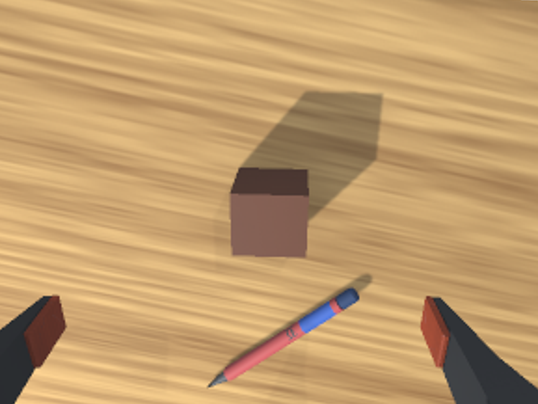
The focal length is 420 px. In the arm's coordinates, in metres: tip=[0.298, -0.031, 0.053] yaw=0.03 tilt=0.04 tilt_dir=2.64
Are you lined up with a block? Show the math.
Block: at (269, 213)
Where the gripper would land: (260, 219)
Offset right in the picture ≈ 0.003 m
Offset up in the picture ≈ 0.003 m
Picture right, in the arm's axes = (cos(yaw), sin(yaw)) = (cos(0.03), sin(0.03)) = (1.000, 0.030)
Picture up, in the arm's axes = (-sin(yaw), cos(yaw)) = (-0.030, 1.000)
Move = offset right * picture right + offset up * picture up = 0.003 * (1.000, 0.030) + 0.003 * (-0.030, 1.000) = (0.003, 0.003) m
Target = tip + move = (0.298, -0.031) + (0.003, 0.003) = (0.301, -0.028) m
Length of the move = sqrt(0.003^2 + 0.003^2) = 0.004 m
Lined up (within 0.02 m)? 0.004 < 0.02, so yes
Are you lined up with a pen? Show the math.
Pen: at (287, 336)
Where the gripper would land: (260, 219)
Offset right in the picture ≈ 0.011 m
Offset up in the picture ≈ -0.079 m
Picture right, in the arm's axes = (cos(yaw), sin(yaw)) = (cos(0.03), sin(0.03)) = (1.000, 0.030)
Picture up, in the arm's axes = (-sin(yaw), cos(yaw)) = (-0.030, 1.000)
Move = offset right * picture right + offset up * picture up = 0.011 * (1.000, 0.030) + (-0.079) * (-0.030, 1.000) = (0.013, -0.079) m
Target = tip + move = (0.298, -0.031) + (0.013, -0.079) = (0.311, -0.110) m
Length of the move = sqrt(0.013^2 + (-0.079)^2) = 0.080 m
Lined up (within 0.02 m)? 0.080 >= 0.02, so no
